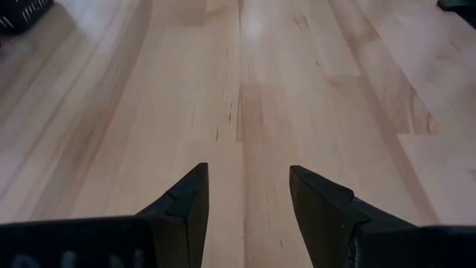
Measured at the fingertips, my distance to the black basket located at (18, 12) is 32.9 cm.
